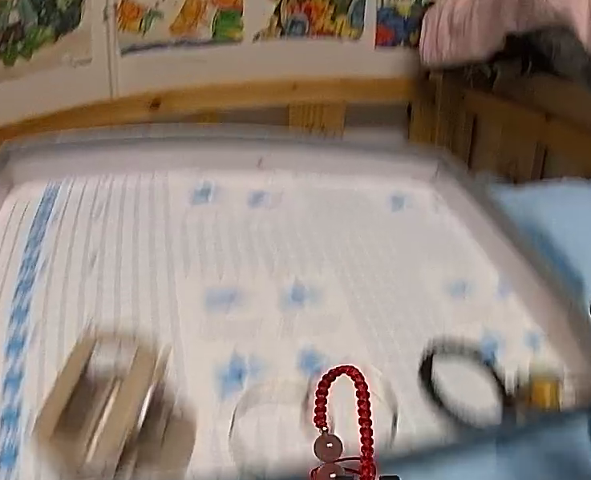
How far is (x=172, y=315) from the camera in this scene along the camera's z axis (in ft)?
0.78

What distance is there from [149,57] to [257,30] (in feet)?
0.72

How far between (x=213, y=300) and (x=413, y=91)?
904 millimetres

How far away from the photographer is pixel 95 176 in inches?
12.80

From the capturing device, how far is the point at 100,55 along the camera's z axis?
92.5cm

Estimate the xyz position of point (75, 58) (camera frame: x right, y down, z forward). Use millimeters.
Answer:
(-458, -402, 914)

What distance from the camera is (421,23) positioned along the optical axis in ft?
3.27

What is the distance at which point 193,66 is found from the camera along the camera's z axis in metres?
0.97

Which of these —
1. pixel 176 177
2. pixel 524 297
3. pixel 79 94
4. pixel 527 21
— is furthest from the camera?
pixel 79 94

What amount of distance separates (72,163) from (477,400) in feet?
0.97

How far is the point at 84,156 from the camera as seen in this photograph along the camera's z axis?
0.32m

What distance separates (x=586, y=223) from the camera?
1.169ft

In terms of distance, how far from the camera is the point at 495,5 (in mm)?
703

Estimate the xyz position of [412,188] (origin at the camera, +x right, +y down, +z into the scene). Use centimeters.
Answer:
(9.2, -4.3, 38.9)

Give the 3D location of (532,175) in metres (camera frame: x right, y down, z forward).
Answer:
(0.394, -0.127, 0.774)

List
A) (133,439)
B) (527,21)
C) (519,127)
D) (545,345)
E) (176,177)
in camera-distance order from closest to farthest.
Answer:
(133,439) → (545,345) → (176,177) → (527,21) → (519,127)

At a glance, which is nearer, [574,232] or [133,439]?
[133,439]

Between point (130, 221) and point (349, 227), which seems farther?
point (349, 227)

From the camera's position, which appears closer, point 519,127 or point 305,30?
point 519,127

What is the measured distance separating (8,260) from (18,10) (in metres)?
0.89

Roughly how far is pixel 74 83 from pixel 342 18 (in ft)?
1.84

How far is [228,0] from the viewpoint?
36.52 inches

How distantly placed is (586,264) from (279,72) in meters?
0.83
